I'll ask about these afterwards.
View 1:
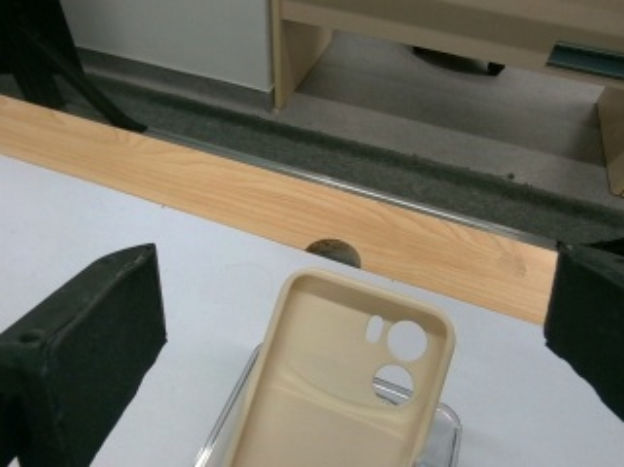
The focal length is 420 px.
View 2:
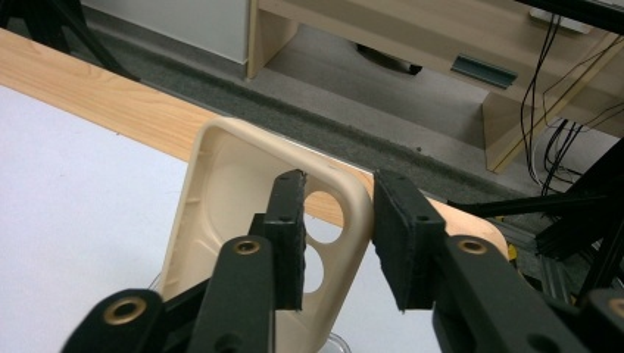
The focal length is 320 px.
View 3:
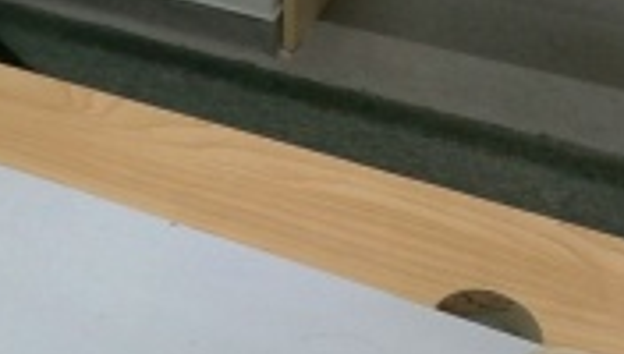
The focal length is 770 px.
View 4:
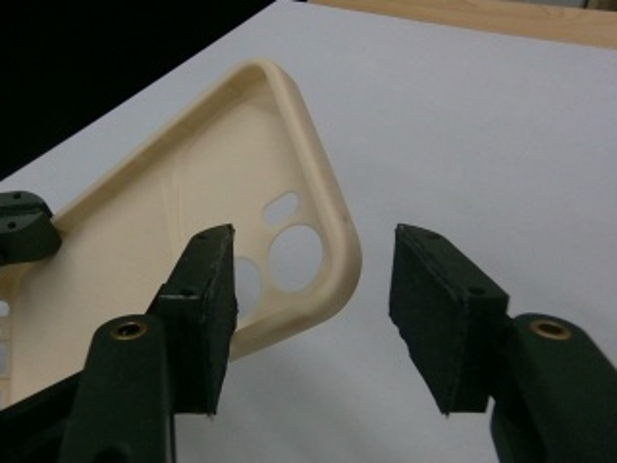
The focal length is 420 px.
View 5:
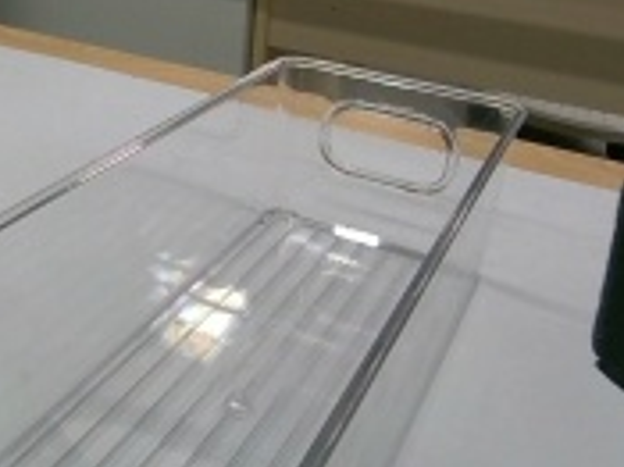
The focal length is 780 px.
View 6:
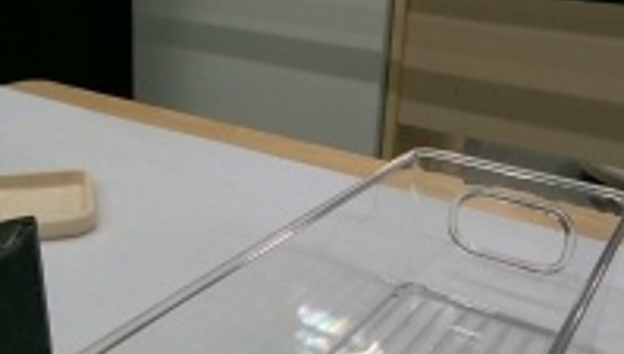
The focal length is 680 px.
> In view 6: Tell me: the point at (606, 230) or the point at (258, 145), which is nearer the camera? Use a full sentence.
Of the point at (606, 230) and the point at (258, 145), the one in front from the camera's view is the point at (606, 230).
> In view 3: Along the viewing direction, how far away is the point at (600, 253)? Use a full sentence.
The point at (600, 253) appears at a camera distance of 38.4 centimeters.
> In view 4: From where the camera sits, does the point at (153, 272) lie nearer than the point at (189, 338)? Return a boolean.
False
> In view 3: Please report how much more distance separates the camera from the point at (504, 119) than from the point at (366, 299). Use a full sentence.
The extra depth of the point at (504, 119) over the point at (366, 299) is 114.6 centimeters.
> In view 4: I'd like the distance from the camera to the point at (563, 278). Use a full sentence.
The distance from the camera to the point at (563, 278) is 21.9 centimeters.
